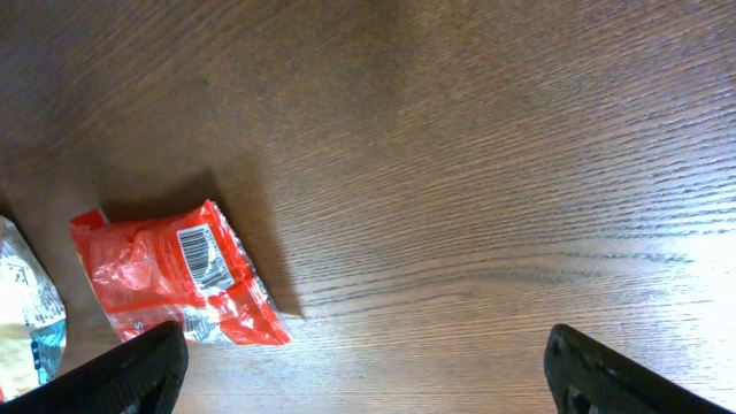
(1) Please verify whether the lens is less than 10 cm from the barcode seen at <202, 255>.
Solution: no
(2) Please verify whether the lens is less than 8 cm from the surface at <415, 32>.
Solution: no
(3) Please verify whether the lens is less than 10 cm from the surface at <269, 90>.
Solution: no
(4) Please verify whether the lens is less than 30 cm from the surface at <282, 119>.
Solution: yes
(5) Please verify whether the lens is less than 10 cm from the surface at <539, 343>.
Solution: no
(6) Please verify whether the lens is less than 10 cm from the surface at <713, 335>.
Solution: no
